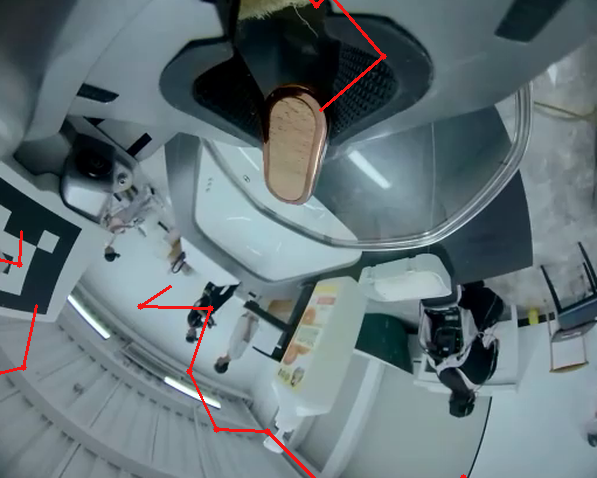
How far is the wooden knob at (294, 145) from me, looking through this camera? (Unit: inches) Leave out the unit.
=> 3.6
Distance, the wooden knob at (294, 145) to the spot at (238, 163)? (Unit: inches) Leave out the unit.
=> 5.5
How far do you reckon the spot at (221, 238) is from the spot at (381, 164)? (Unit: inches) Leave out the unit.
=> 17.7
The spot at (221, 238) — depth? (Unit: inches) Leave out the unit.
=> 18.8
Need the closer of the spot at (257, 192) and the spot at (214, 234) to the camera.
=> spot at (257, 192)
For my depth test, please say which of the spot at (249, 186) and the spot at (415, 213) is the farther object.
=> spot at (249, 186)
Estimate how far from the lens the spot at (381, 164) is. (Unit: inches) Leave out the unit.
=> 5.5
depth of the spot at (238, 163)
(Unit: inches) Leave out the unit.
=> 8.1
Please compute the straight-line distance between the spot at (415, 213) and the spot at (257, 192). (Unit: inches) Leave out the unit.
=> 7.6
